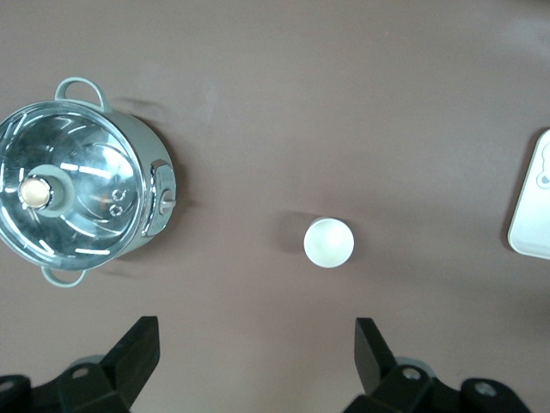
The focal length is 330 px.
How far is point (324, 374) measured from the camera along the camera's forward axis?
63.6cm

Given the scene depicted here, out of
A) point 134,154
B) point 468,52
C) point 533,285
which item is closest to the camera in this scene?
point 134,154

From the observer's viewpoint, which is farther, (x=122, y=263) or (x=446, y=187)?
(x=122, y=263)

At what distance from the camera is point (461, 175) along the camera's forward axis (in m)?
0.57

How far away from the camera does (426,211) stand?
1.914ft

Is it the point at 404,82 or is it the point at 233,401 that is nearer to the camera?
the point at 404,82

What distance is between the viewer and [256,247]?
1.994 ft

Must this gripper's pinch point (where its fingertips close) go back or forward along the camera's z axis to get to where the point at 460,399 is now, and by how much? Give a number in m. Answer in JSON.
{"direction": "back", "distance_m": 0.065}

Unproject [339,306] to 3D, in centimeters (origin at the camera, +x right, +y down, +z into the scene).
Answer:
(11.3, 17.8, 61.6)

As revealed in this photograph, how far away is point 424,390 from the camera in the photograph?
0.324 feet

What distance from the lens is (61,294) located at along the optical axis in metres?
0.64

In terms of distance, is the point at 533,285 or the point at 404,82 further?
the point at 533,285

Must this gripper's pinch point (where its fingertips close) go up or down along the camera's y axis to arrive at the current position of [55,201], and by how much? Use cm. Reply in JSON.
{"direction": "up", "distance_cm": 7.3}

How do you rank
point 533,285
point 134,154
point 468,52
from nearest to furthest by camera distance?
point 134,154 → point 468,52 → point 533,285

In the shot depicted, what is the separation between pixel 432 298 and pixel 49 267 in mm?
636

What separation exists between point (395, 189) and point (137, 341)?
0.53 meters

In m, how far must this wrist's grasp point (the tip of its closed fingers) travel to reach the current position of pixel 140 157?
0.38

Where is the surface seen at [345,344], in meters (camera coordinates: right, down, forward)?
(0.127, 0.253, 0.625)

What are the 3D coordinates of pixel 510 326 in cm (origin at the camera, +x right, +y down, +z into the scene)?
(42.6, 21.3, 60.5)

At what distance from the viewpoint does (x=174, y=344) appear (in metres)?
0.64

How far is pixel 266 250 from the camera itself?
60.8 centimetres

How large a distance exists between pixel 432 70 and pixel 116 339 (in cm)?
75.9

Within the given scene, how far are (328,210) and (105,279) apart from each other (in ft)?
1.45

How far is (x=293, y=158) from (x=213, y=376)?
447mm

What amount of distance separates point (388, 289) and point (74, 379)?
577mm

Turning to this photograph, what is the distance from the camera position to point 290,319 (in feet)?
2.05

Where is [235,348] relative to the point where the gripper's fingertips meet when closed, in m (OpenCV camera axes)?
(-0.072, 0.202, 0.473)
